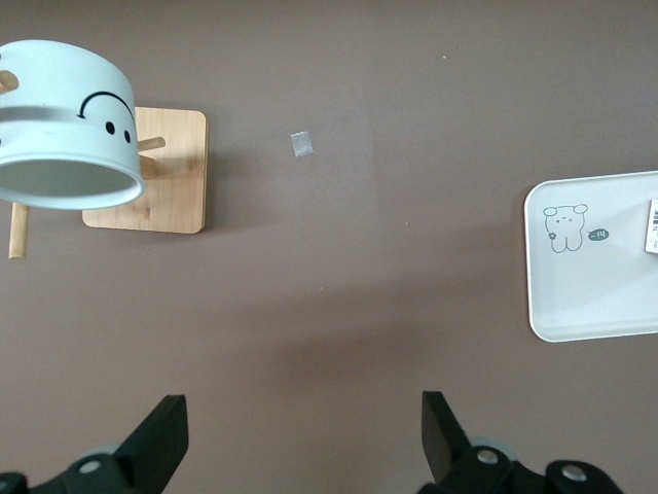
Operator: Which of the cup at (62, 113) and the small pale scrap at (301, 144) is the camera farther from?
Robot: Probably the small pale scrap.
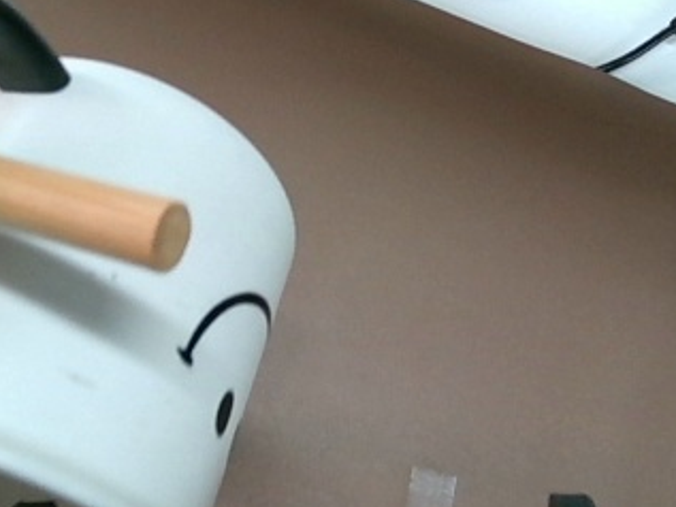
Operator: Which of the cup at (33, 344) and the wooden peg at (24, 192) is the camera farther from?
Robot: Probably the cup.
